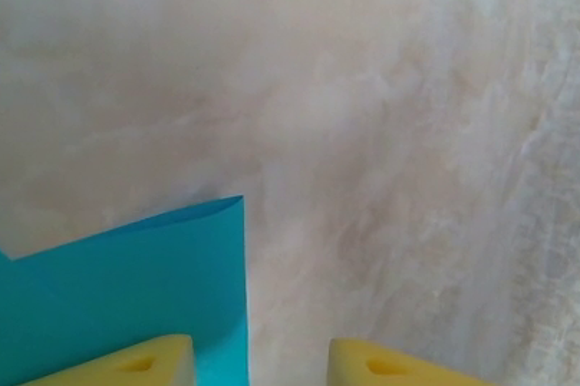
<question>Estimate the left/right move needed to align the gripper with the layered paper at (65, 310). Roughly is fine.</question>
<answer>left by 3cm</answer>
